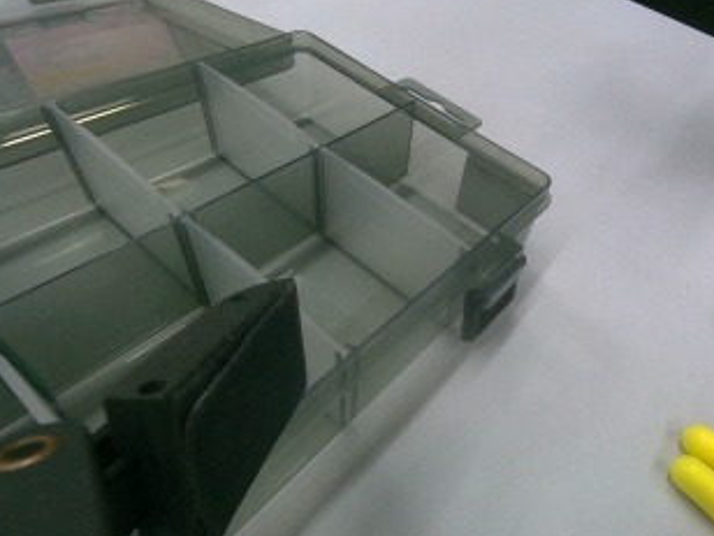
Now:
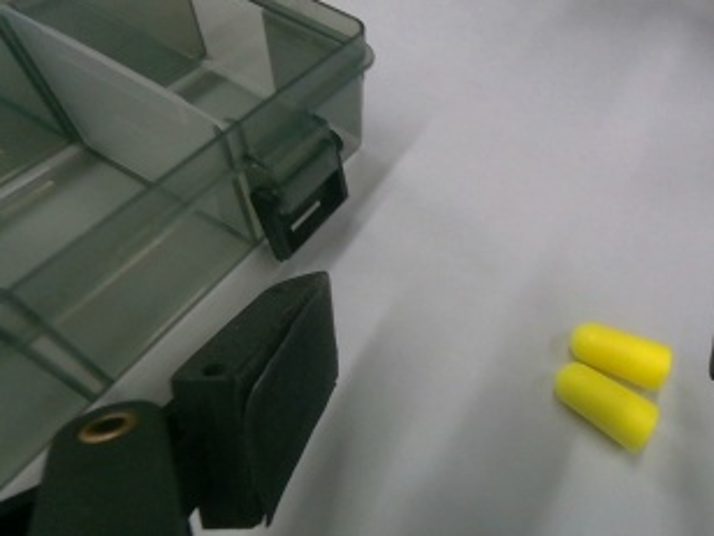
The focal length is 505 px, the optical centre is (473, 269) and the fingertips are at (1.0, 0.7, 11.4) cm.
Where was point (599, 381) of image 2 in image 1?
[708, 474]
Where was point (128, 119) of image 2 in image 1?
[380, 227]
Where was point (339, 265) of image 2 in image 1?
[503, 350]
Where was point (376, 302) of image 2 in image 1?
[531, 384]
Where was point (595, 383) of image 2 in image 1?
[705, 475]
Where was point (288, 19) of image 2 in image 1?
[487, 163]
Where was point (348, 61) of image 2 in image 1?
[537, 204]
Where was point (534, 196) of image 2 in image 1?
[649, 312]
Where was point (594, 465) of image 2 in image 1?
out of view
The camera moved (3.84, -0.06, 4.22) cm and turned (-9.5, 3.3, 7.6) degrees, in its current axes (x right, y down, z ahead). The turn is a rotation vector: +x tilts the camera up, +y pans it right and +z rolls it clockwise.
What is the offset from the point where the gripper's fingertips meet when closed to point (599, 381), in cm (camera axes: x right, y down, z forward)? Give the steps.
Match in image 1: (708, 474)
Lens distortion: small
With the camera's turn undone = (708, 474) rotated by (9.5, -3.3, -7.6) degrees = (682, 350)
Parallax in x = 682 − 599 = 83 px
Pixels from centre = 682 − 473 = 209 px
Depth = (focal length × move right − pixels from centre × move ahead) / parallax = (505 × 3.84 − 209 × 4.22) / 83 = (1939.2 − 881.98) / 83 = 1057.22 / 83 = 12.7 cm
Right of the camera = (x − centre x) × depth / focal length = (599 − 473) × 12.7 / 505 = 3.2 cm
Down from the camera = (y − centre y) × depth / focal length = (381 − 269) × 12.7 / 505 = 2.8 cm
Offset = (right, down, depth) − fingertips = (3.2, 2.8, 12.7) − (1.0, 0.7, 11.4) = (2.2, 2.1, 1.3) cm
Would the fingertips close on that exact spot? no
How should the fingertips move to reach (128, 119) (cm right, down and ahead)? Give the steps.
Match in image 1: (380, 227)
Lens distortion: small
With the camera's turn undone = (380, 227) rotated by (9.5, -3.3, -7.6) degrees = (336, 155)
Parallax in x = 336 − 128 = 208 px
Pixels from centre = 336 − 473 = -137 px
Depth = (focal length × move right − pixels from centre × move ahead) / parallax = (505 × 3.84 − (-137) × 4.22) / 208 = (1939.2 − (-578.14)) / 208 = 2517.34 / 208 = 12.1 cm
Right of the camera = (x − centre x) × depth / focal length = (128 − 473) × 12.1 / 505 = -8.3 cm
Down from the camera = (y − centre y) × depth / focal length = (119 − 269) × 12.1 / 505 = -3.6 cm
Offset = (right, down, depth) − fingertips = (-8.3, -3.6, 12.1) − (1.0, 0.7, 11.4) = (-9.3, -4.3, 0.7) cm
Would the fingertips close on that exact spot? no
